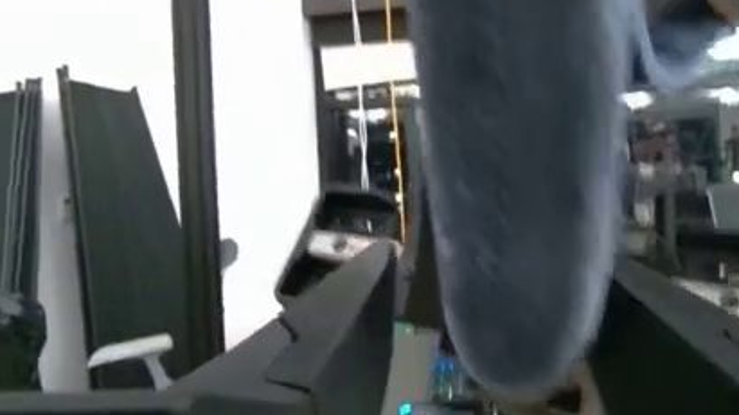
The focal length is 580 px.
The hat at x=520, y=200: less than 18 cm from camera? Yep
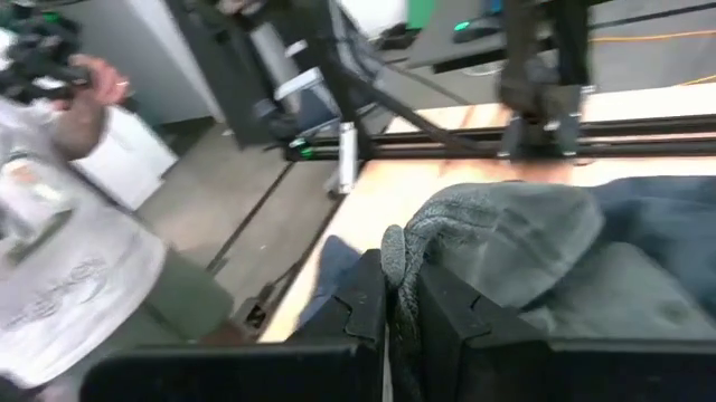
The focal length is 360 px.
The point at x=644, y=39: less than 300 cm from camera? Yep
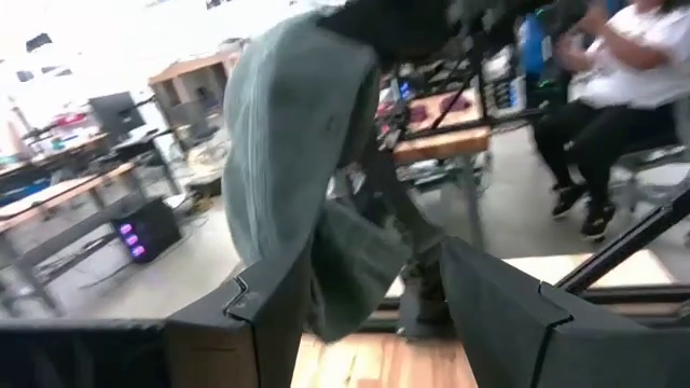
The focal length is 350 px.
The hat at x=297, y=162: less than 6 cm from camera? Nope
